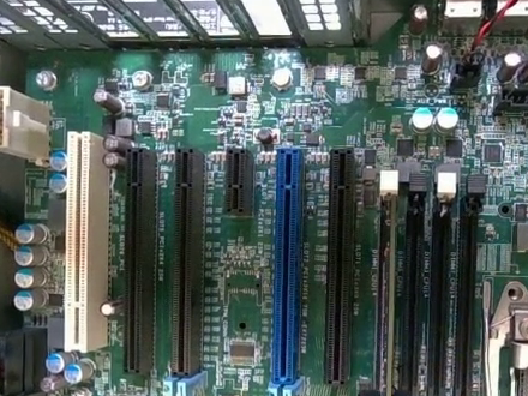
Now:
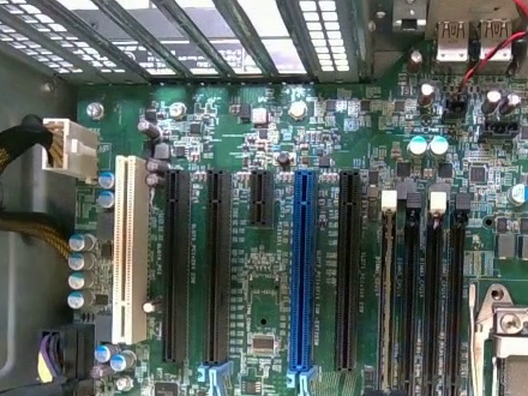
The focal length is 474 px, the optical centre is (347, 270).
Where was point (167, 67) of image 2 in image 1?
[130, 30]
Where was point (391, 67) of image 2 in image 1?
[390, 30]
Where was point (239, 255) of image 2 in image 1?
[214, 248]
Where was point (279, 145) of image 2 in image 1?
[259, 120]
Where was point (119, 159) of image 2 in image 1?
[71, 135]
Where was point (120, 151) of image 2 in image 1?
[75, 127]
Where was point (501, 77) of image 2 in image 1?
[520, 38]
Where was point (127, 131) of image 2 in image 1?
[84, 104]
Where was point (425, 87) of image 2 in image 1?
[431, 48]
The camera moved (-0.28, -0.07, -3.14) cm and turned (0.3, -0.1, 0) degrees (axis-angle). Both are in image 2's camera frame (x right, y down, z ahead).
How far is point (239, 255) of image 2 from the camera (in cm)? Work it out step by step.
Match in image 1: (214, 248)
Lens distortion: small
Corrected for the turn = (214, 248) rotated by (-0.3, 0.1, 0) degrees = (215, 250)
Disparity in x = 215 − 239 = -24 px
Pixels from centre = 215 − 347 = -132 px
Depth = (focal length × move right − pixels from centre × move ahead) / disparity = (474 × (-0.28) − (-132) × (-3.14)) / (-24) = (-132.72 − 414.48) / (-24) = -547.2 / (-24) = 22.8 cm
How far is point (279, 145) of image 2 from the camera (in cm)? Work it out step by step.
Match in image 1: (259, 120)
Lens distortion: small
Corrected for the turn = (259, 120) rotated by (-0.3, 0.1, 0) degrees = (260, 123)
Disparity in y = 123 − 145 = -22 px
Pixels from centre = 123 − 270 = -147 px
Depth = (focal length × move down − pixels from centre × move ahead) / disparity = (474 × (-0.07) − (-147) × (-3.14)) / (-22) = (-33.18 − 461.58) / (-22) = -494.76 / (-22) = 22.5 cm
